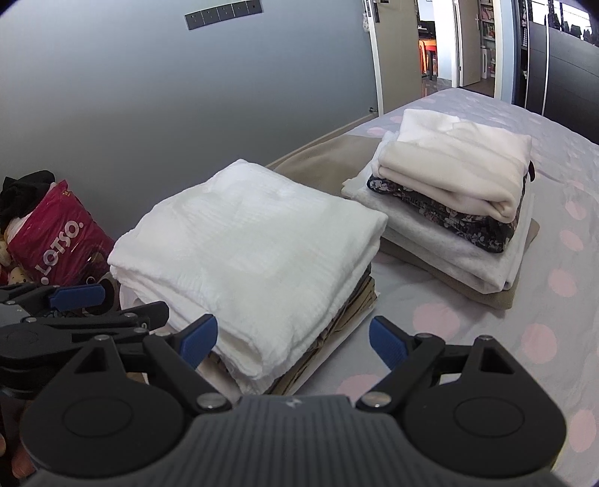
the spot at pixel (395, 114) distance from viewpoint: 3 ft
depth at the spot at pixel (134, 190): 4 ft
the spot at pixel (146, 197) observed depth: 4 ft
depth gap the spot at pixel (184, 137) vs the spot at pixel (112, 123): 1 ft
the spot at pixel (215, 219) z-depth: 1 ft
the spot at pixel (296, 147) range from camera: 6 ft
